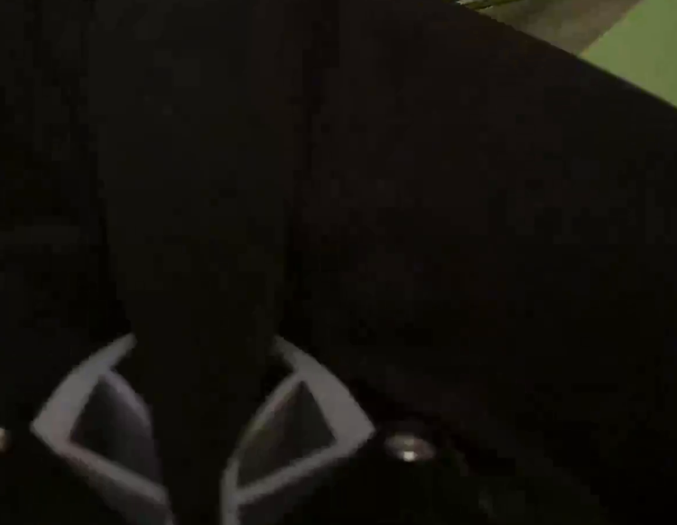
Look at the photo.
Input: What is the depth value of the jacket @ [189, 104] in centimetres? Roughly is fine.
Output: about 10 centimetres
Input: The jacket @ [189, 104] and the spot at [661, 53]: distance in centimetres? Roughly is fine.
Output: about 11 centimetres
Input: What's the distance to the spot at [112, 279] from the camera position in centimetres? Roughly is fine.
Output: about 10 centimetres
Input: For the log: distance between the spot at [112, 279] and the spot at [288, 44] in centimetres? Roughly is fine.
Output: about 6 centimetres
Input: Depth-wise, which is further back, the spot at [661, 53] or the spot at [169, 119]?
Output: the spot at [661, 53]
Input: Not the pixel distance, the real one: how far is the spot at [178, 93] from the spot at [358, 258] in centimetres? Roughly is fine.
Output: about 5 centimetres
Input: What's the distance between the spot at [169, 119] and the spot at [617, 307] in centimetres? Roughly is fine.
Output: about 9 centimetres
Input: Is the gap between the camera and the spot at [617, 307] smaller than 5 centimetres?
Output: no
